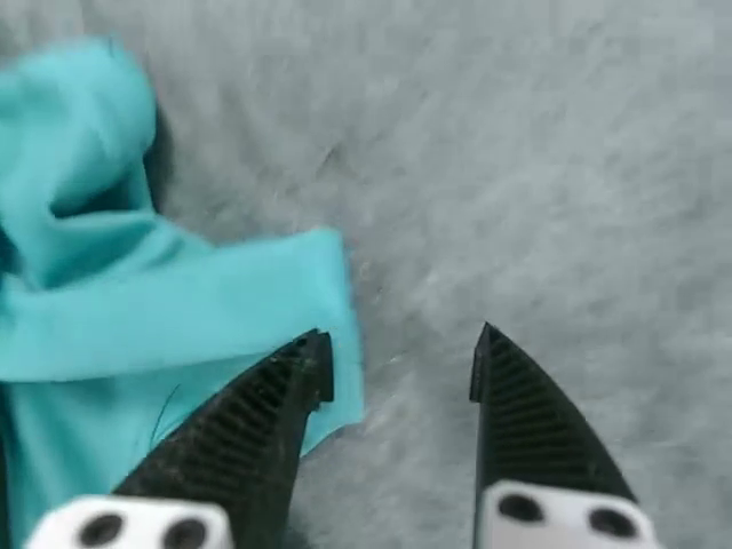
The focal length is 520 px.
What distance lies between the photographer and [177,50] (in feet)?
0.482

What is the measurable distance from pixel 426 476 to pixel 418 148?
10.6cm

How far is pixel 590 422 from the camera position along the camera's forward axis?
17.1cm

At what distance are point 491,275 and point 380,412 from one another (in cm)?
5.6

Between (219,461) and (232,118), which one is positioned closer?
(219,461)

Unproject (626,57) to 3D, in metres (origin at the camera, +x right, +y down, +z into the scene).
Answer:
(0.077, -0.061, 0.151)

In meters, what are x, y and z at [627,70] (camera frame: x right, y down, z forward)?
(0.078, -0.058, 0.152)

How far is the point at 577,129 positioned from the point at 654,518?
134mm

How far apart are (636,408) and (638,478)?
1.00 inches

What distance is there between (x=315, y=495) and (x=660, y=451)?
11.6 cm

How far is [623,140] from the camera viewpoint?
6.13 inches

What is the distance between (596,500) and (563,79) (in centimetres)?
11.9

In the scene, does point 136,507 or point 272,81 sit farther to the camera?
point 272,81

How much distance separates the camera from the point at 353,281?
16.1 centimetres

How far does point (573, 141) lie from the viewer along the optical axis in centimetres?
15.5

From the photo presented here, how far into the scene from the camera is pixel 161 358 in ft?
0.434

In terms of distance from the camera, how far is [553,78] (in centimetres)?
15.2

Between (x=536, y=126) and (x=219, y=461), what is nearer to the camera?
(x=219, y=461)

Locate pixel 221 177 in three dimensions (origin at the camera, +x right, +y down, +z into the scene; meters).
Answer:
(-0.041, -0.027, 0.154)

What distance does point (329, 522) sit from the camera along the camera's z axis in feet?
0.569

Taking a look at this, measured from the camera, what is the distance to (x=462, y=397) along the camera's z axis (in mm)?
168
